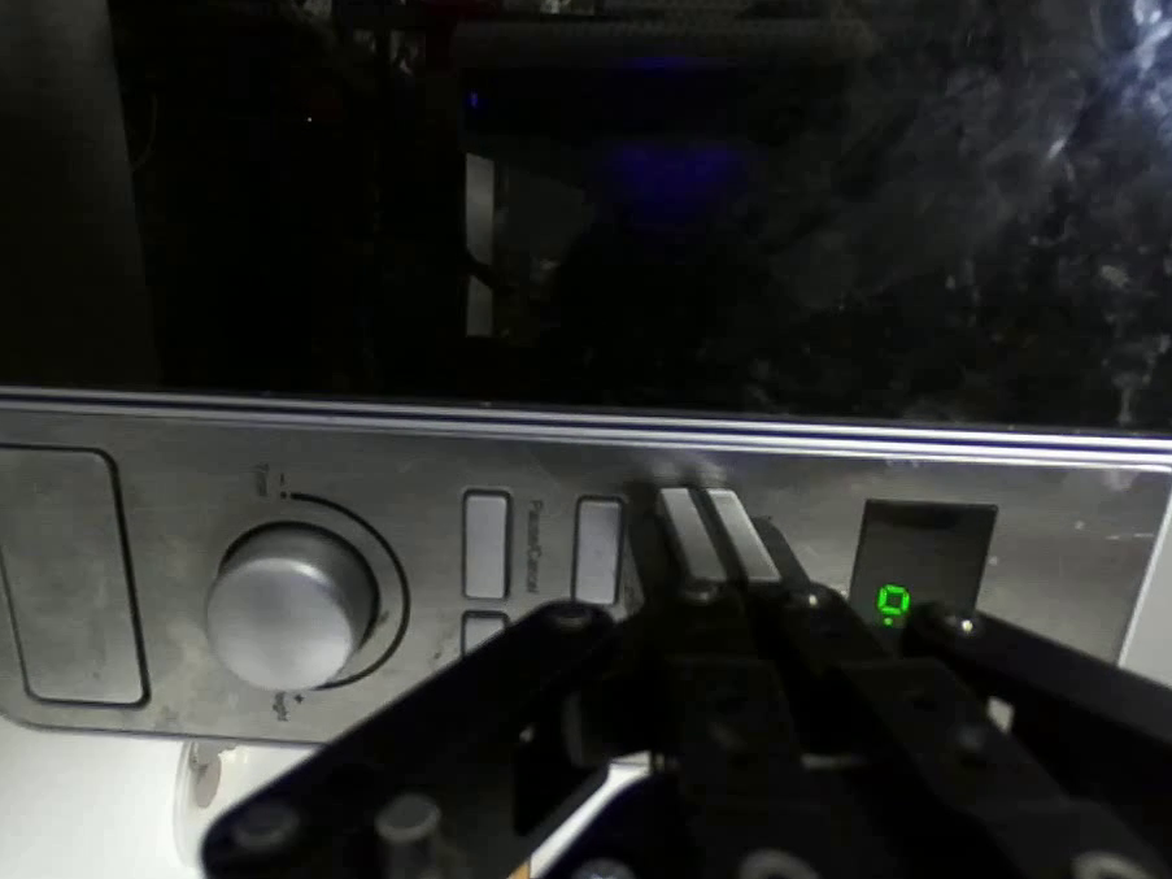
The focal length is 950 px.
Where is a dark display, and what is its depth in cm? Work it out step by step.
Location: (923, 544)
Edge pixels: (854, 562), (984, 568)
Apparent span = sqrt((984 - 854)^2 + (568 - 562)^2) = 130 px
Actual span ≈ 2.5 cm
Distance from the camera = focal length * actual span / apparent span = 950 * 2.5 / 130 = 18.3 cm
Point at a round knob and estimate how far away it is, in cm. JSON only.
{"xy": [291, 610], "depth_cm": 18.4}
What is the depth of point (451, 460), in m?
0.183
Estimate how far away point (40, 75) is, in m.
0.163
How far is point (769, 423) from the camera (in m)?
0.176
